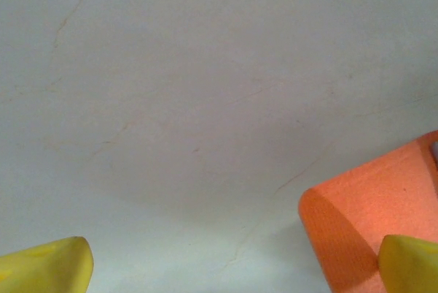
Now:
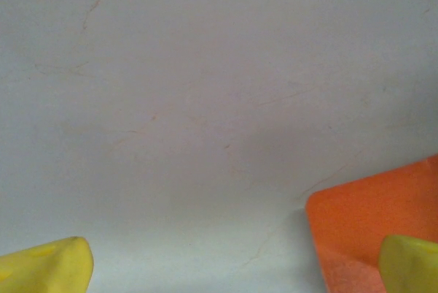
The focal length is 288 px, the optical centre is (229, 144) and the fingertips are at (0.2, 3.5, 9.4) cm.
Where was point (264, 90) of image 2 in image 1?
[228, 89]
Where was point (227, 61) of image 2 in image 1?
[189, 65]
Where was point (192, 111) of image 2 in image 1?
[160, 117]
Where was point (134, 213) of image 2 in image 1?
[116, 220]
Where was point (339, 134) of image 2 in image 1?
[309, 127]
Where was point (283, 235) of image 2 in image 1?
[260, 235]
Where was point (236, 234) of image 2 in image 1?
[213, 236]
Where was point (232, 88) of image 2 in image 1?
[197, 90]
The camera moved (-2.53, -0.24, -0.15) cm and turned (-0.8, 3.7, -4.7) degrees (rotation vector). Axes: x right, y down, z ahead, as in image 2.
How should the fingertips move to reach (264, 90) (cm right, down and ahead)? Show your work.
In image 1: (228, 89)
Lens distortion: small
Without the rotation = (228, 89) rotated by (0.8, -3.7, 4.7) degrees = (214, 84)
Shift in x = 214 − 264 = -50 px
Pixels from centre = 214 − 229 = -15 px
Depth = (focal length × move right − pixels from centre × move ahead) / shift = (288 × (-2.53) − (-15) × (-0.15)) / (-50) = (-728.64 − 2.25) / (-50) = -730.89 / (-50) = 14.6 cm
Right of the camera = (x − centre x) × depth / focal length = (264 − 229) × 14.6 / 288 = 1.8 cm
Down from the camera = (y − centre y) × depth / focal length = (90 − 144) × 14.6 / 288 = -2.7 cm
From the fingertips = (right, down, depth) − fingertips = (1.8, -2.7, 14.6) − (0.2, 3.5, 9.4) = (1.6, -6.2, 5.2) cm
Would closing now pinch that exact spot? no
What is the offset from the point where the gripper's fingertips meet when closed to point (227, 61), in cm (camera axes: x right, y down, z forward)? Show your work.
In image 1: (189, 65)
Lens distortion: small
Without the rotation = (189, 65) rotated by (0.8, -3.7, 4.7) degrees = (177, 56)
Shift in x = 177 − 227 = -50 px
Pixels from centre = 177 − 229 = -52 px
Depth = (focal length × move right − pixels from centre × move ahead) / shift = (288 × (-2.53) − (-52) × (-0.15)) / (-50) = (-728.64 − 7.8) / (-50) = -736.44 / (-50) = 14.7 cm
Right of the camera = (x − centre x) × depth / focal length = (227 − 229) × 14.7 / 288 = -0.1 cm
Down from the camera = (y − centre y) × depth / focal length = (61 − 144) × 14.7 / 288 = -4.2 cm
From the fingertips = (right, down, depth) − fingertips = (-0.1, -4.2, 14.7) − (0.2, 3.5, 9.4) = (-0.3, -7.7, 5.3) cm
Would closing now pinch that exact spot? no
